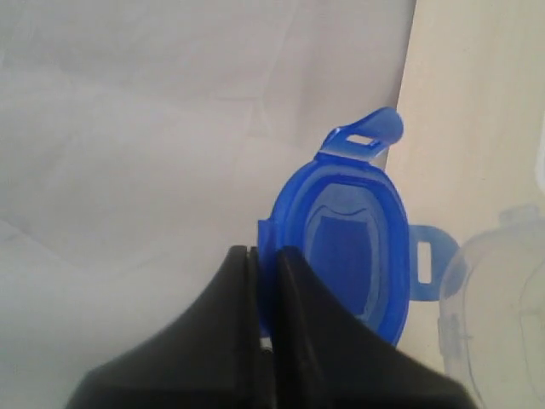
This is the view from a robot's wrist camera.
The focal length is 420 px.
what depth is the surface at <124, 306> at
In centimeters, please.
45.6 cm
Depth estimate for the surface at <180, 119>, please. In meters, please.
0.473 m
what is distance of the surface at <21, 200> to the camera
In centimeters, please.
43.1 cm
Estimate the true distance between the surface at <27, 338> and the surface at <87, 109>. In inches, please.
9.5 in
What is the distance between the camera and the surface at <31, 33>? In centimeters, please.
43.4 cm
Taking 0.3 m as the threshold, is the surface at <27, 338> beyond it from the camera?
yes
